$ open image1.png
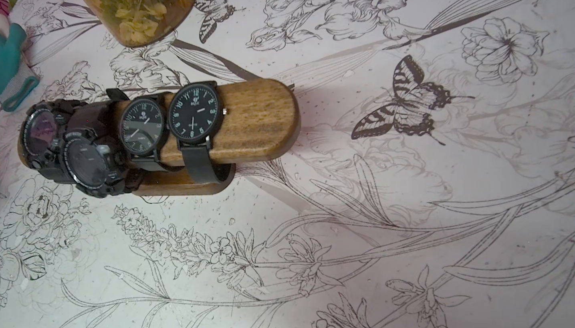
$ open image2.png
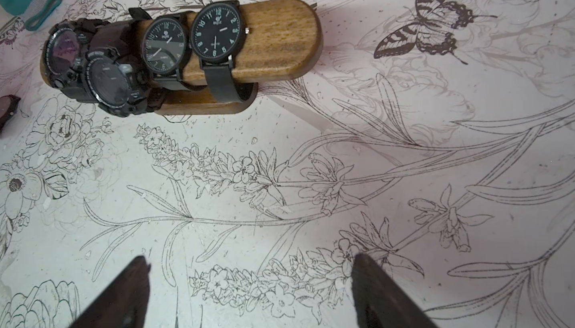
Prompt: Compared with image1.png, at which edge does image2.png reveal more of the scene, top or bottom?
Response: bottom

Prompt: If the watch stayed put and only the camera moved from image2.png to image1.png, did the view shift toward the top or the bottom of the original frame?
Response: the top

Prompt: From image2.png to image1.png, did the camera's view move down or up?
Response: up

